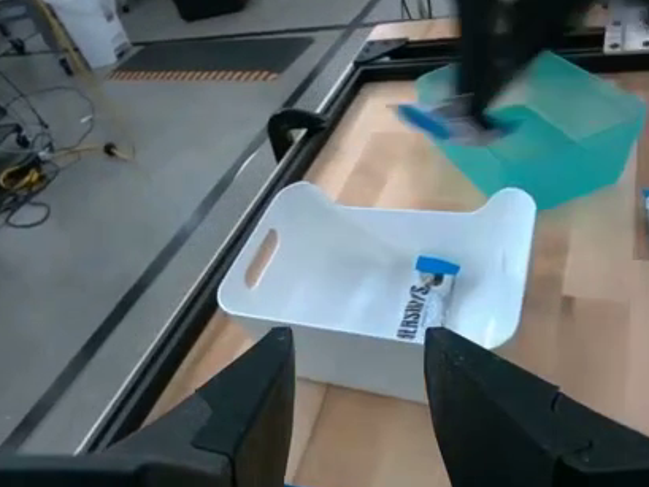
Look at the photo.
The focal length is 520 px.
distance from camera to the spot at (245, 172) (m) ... 2.23
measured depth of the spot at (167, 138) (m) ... 2.64
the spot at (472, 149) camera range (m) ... 0.45
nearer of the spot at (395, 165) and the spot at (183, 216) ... spot at (395, 165)
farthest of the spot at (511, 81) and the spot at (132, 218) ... spot at (132, 218)
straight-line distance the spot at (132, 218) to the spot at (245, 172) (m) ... 0.52
